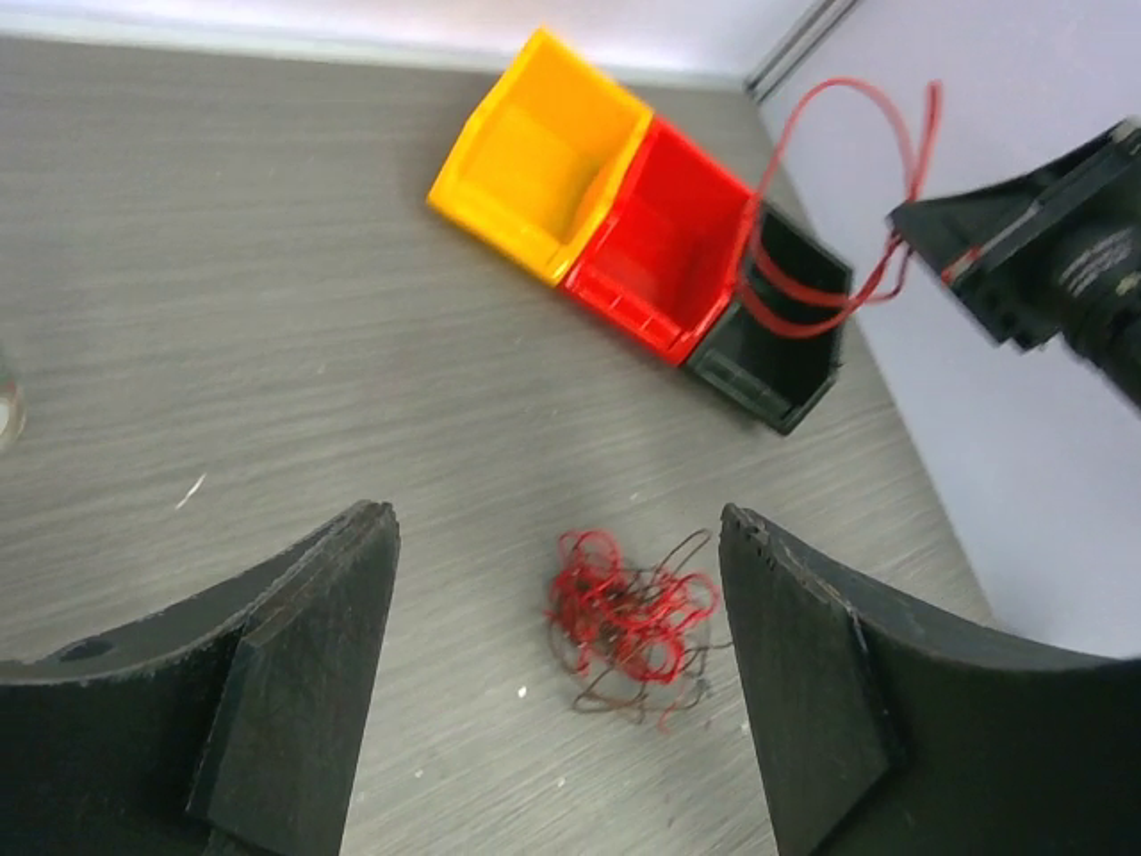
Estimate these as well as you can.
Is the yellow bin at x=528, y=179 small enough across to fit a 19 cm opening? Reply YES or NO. YES
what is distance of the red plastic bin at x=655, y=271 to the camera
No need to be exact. Close to 65 cm.
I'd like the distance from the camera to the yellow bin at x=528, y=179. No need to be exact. Roughly 62 cm.
